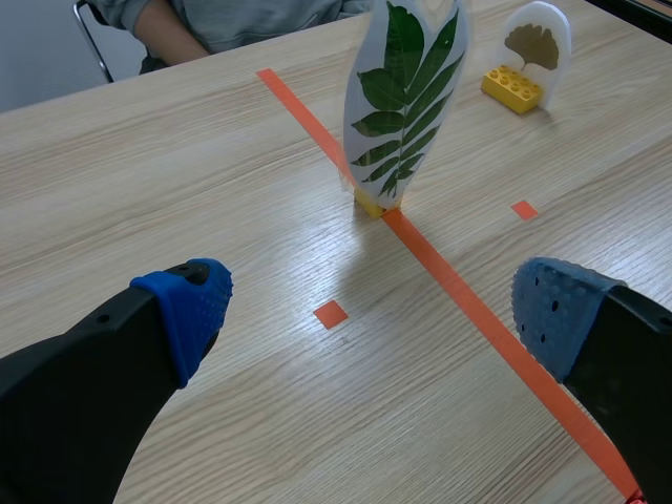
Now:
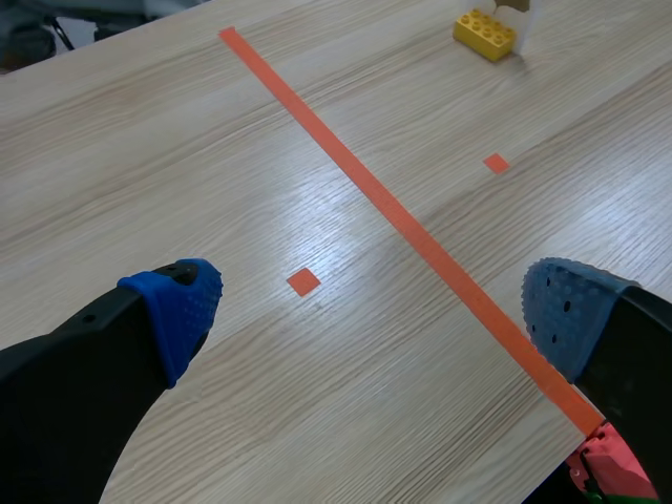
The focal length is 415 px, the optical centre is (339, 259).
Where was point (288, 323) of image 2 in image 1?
[313, 356]
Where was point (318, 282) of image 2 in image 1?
[345, 316]
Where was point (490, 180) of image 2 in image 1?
[519, 225]
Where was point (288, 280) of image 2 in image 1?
[314, 312]
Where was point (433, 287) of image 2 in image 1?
[461, 328]
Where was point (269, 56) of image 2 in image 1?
[304, 96]
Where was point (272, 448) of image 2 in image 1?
[291, 488]
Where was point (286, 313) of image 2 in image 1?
[311, 345]
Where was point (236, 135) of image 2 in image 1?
[269, 168]
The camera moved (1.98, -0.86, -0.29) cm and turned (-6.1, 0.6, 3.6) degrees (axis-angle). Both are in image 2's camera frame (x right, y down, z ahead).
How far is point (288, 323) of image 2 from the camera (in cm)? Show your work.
Same point in image 1: (313, 356)
Lens distortion: small
Corrected for the turn = (313, 356) rotated by (6.1, -0.6, -3.6) degrees = (314, 312)
Parallax in x = 314 − 288 = 26 px
Pixels from centre = 314 − 339 = -25 px
Depth = (focal length × move right − pixels from centre × move ahead) / parallax = (415 × 1.98 − (-25) × (-0.29)) / 26 = (821.7 − 7.25) / 26 = 814.45 / 26 = 31.3 cm
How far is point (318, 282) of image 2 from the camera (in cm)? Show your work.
Same point in image 1: (345, 316)
Lens distortion: small
Corrected for the turn = (345, 316) rotated by (6.1, -0.6, -3.6) degrees = (343, 271)
Parallax in x = 343 − 318 = 25 px
Pixels from centre = 343 − 339 = 4 px
Depth = (focal length × move right − pixels from centre × move ahead) / parallax = (415 × 1.98 − 4 × (-0.29)) / 25 = (821.7 − (-1.16)) / 25 = 822.86 / 25 = 32.9 cm
